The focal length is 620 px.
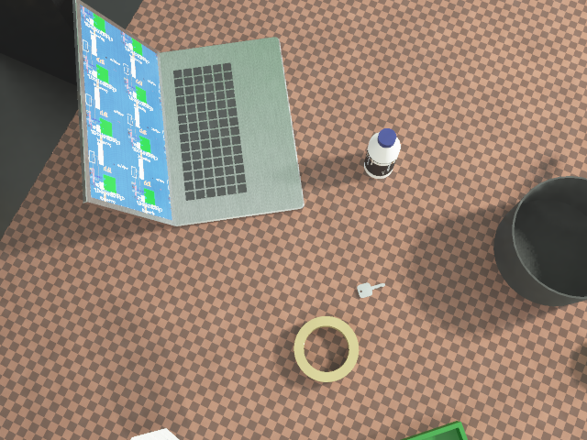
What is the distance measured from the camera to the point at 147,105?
1126 millimetres

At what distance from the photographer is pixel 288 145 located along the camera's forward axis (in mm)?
1151

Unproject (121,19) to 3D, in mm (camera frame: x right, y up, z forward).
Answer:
(-568, 662, 2064)

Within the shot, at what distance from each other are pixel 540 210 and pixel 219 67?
0.649 metres

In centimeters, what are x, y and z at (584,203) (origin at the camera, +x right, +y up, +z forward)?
(50.4, 2.9, 108.1)

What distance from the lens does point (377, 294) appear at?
108.6cm

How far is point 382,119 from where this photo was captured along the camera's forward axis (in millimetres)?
1172

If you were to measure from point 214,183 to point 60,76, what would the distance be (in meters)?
1.112

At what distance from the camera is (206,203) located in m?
1.125

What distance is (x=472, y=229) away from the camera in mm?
1112

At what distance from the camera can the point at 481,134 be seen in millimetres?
1159

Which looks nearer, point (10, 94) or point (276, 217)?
point (276, 217)

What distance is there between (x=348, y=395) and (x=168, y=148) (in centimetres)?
54.6

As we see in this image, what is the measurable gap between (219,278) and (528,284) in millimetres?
518

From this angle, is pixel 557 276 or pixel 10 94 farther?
pixel 10 94

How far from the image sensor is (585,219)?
1.108 meters

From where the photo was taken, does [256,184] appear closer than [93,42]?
No
